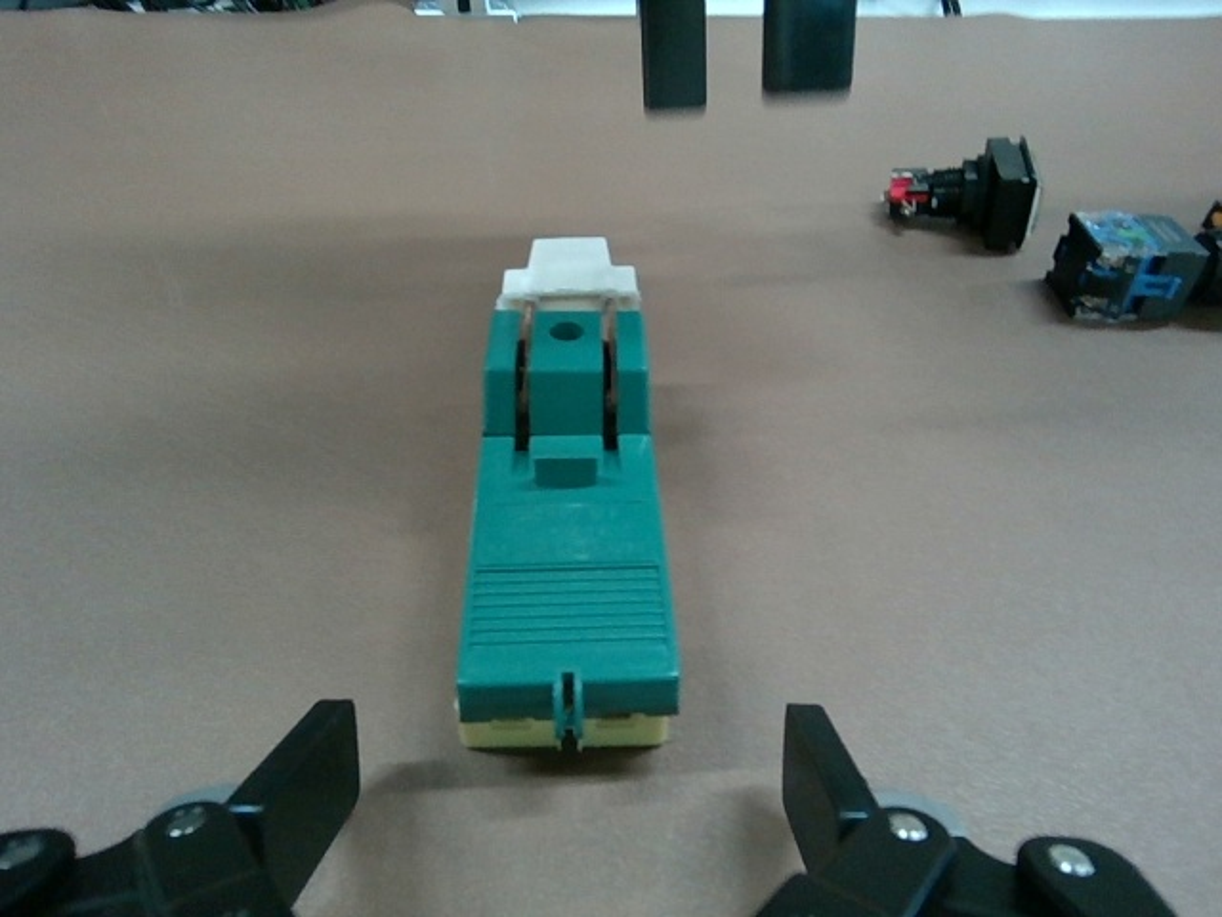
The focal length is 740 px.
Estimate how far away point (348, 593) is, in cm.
18.6
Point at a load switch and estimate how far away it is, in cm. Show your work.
Position in the image: (568, 553)
Edges: (474, 493), (659, 493)
Size in pixels = 659 - 474 = 185 px
Physical size: about 4.3 cm
Distance = focal length * physical size / size in pixels = 740 * 4.3 / 185 = 17.2 cm
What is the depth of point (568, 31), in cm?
57.6
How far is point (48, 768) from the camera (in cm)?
15.2
